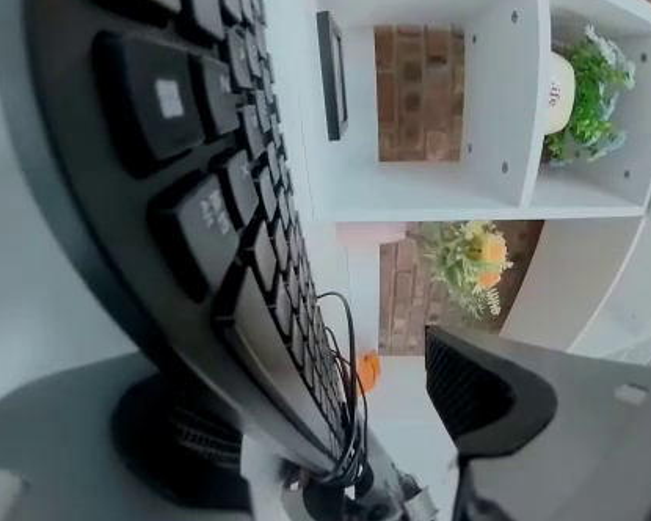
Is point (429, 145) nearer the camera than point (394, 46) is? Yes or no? No
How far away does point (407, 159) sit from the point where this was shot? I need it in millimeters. 486
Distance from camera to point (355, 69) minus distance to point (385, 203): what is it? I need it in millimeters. 59
